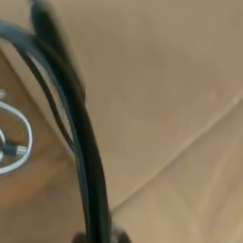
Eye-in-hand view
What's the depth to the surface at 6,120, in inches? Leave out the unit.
18.0
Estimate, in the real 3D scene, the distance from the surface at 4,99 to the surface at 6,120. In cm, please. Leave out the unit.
3.4
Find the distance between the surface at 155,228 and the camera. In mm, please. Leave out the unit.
358
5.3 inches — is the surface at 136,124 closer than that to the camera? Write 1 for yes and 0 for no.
0
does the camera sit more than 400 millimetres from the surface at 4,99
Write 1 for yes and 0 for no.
1
